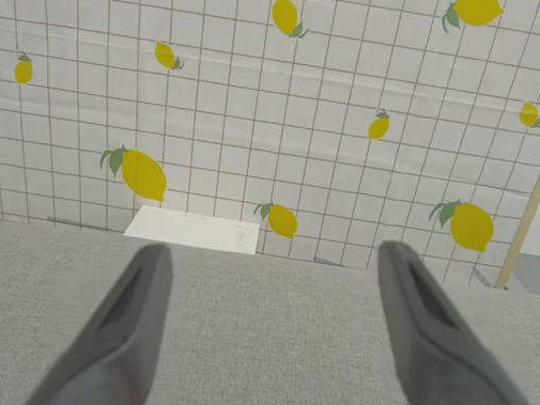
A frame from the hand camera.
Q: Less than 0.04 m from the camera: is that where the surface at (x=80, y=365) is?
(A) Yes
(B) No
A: B
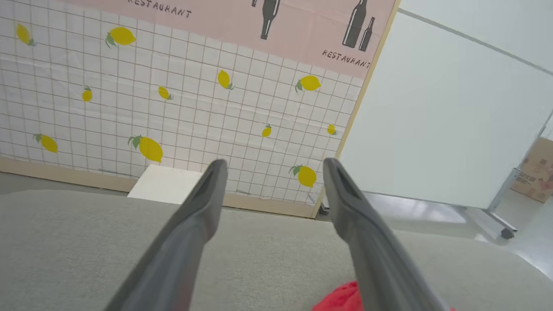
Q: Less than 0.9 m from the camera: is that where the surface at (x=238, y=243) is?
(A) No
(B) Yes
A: B
